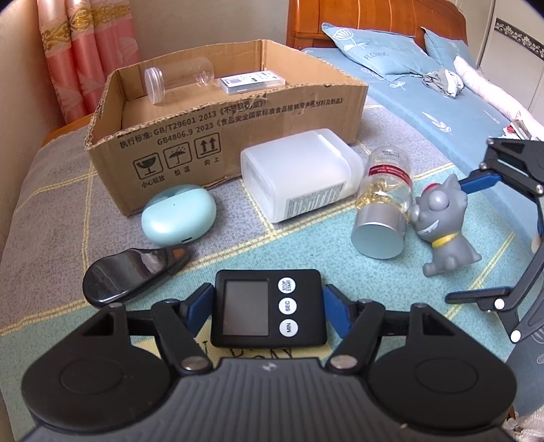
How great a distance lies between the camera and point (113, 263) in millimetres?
157

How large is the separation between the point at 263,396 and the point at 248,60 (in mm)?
447

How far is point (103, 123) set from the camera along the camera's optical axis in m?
0.180

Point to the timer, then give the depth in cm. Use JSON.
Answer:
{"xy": [268, 307], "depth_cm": 14.8}

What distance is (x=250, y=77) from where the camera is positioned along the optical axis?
328 mm

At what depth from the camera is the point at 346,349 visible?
65 millimetres

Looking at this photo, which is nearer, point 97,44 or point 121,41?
point 97,44

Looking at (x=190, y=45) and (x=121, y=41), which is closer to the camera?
(x=121, y=41)

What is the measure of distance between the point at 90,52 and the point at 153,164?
1.424 ft

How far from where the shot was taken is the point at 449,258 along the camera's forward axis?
5.90 inches

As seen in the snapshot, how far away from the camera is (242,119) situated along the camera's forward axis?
0.180 m

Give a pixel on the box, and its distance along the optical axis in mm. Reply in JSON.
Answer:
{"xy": [224, 143], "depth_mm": 190}

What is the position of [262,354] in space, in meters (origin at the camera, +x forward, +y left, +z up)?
(0.142, 0.004, -0.078)

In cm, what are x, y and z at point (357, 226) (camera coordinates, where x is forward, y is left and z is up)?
(16.2, -5.9, 0.1)

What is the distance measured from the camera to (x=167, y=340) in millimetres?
70

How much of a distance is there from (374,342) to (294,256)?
116 mm

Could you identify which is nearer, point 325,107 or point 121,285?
point 121,285

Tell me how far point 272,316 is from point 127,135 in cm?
15.0

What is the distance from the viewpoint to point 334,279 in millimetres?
172
